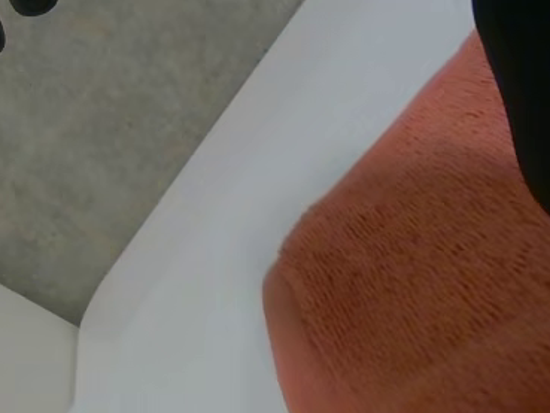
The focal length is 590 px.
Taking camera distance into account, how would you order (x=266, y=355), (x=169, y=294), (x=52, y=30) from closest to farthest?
(x=266, y=355) < (x=169, y=294) < (x=52, y=30)

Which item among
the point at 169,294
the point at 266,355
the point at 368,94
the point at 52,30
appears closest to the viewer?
the point at 266,355

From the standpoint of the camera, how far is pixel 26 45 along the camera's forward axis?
504 millimetres

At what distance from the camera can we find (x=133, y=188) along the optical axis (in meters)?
0.571

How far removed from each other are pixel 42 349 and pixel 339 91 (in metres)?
0.335

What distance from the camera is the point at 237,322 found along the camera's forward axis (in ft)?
0.982

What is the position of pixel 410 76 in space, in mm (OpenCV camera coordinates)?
(68, -66, 305)

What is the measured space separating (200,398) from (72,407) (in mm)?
200

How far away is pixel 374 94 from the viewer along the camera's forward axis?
0.325 m

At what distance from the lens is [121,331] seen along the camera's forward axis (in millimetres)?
441

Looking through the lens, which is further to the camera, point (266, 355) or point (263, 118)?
point (263, 118)

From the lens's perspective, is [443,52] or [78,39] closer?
[443,52]

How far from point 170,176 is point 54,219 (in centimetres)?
12.2

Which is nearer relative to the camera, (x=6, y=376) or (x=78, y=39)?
(x=6, y=376)

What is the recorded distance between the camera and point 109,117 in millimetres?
545

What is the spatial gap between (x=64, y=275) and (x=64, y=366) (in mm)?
113

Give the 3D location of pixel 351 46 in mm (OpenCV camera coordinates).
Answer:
(50, -106, 393)

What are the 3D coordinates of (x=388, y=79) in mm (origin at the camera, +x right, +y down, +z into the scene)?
(60, -69, 323)

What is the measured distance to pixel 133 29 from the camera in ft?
1.732

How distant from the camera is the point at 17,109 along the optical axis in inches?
20.39

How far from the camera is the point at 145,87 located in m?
0.546

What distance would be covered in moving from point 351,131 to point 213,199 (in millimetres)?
155

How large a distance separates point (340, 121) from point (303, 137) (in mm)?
36
